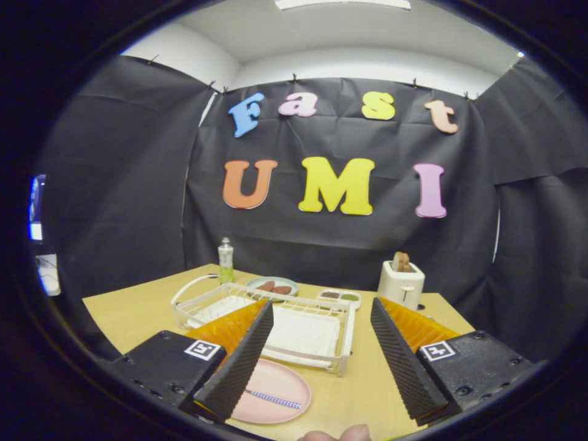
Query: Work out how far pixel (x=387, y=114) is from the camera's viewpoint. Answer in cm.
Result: 79.8 cm
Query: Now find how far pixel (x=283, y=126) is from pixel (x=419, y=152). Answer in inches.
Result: 28.2 in
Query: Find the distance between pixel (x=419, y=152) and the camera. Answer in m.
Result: 0.761 m
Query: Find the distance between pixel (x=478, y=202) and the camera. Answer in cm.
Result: 64.1 cm
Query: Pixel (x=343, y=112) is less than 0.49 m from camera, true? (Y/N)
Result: N
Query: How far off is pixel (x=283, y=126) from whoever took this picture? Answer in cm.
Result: 95.1 cm
